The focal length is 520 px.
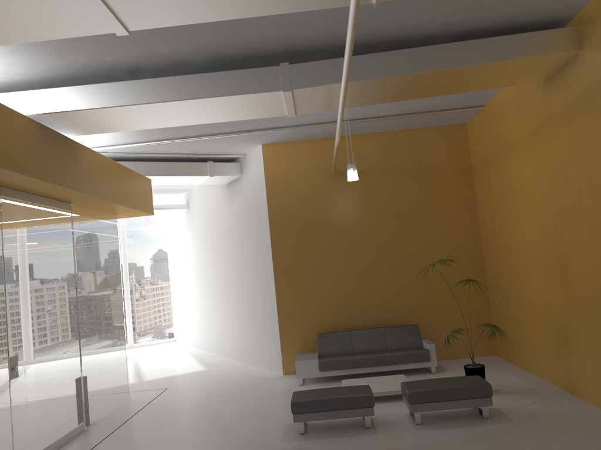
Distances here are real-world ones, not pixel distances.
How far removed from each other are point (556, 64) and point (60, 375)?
737cm

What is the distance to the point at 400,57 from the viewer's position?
585 centimetres

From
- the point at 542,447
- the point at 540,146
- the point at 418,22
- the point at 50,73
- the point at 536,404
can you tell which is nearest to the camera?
the point at 542,447

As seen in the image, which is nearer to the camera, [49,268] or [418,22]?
[418,22]

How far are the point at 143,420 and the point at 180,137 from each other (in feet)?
15.4

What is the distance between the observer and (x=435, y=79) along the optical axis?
6.12m

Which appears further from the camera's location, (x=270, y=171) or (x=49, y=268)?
(x=270, y=171)

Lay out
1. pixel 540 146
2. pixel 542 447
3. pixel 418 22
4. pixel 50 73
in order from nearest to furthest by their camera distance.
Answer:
pixel 542 447 → pixel 418 22 → pixel 50 73 → pixel 540 146

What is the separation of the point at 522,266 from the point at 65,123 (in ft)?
22.4

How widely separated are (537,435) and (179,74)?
18.9 feet

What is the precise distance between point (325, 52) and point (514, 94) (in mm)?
3293

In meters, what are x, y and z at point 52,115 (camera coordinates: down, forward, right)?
(-1.27, 6.03, -2.87)

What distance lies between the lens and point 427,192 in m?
10.1

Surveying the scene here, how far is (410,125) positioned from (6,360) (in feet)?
24.9

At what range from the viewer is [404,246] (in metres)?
10.0

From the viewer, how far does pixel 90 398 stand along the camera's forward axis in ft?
25.3

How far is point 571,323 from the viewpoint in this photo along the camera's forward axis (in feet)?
21.8

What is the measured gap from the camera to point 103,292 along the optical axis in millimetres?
8514

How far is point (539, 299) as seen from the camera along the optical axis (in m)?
7.59

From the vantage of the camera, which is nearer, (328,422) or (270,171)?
(328,422)

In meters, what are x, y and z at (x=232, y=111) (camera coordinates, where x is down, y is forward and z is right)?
(-1.41, 6.48, -0.84)

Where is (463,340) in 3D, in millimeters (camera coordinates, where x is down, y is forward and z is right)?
(2182, 9848, 3082)

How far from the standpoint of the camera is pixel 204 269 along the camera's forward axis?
13942mm
